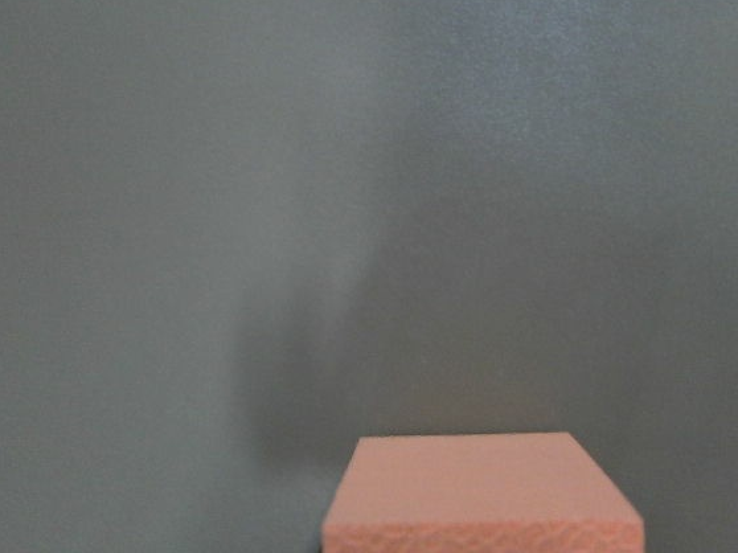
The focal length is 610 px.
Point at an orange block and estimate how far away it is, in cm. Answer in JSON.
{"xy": [480, 492], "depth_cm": 13.1}
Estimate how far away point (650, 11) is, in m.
0.185
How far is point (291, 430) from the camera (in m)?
0.179
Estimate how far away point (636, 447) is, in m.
0.178
